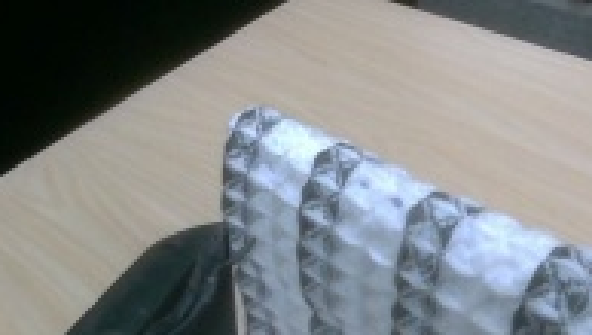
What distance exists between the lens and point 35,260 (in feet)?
1.607

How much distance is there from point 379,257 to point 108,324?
104 millimetres

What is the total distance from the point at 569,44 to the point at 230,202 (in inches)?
63.49

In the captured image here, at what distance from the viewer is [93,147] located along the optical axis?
582 millimetres

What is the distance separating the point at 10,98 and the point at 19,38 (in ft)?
0.326

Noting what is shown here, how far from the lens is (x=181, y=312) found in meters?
0.079

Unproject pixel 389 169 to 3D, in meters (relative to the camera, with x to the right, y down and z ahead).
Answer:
(0.025, 0.001, 0.175)

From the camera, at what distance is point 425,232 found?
15.6 cm

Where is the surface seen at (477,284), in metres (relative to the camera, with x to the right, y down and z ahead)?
(0.041, 0.027, 0.145)

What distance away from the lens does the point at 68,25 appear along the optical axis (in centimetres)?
119.7

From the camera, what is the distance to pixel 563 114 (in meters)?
0.473

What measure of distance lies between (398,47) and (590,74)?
16.9cm

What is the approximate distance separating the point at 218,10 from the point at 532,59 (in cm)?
99.2

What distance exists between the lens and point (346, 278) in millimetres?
184

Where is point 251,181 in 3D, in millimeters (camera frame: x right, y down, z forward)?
(-12, 4, 200)

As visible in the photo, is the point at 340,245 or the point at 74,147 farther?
the point at 74,147

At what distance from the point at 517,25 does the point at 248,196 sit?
1.693m

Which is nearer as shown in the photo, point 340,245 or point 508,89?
point 340,245

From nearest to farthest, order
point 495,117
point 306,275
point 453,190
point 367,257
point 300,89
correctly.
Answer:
point 367,257, point 306,275, point 453,190, point 495,117, point 300,89

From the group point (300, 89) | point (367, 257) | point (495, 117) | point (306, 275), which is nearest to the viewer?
point (367, 257)

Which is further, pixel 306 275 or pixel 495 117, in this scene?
pixel 495 117

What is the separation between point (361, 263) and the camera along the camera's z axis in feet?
0.571

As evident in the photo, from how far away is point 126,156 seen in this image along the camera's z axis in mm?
561
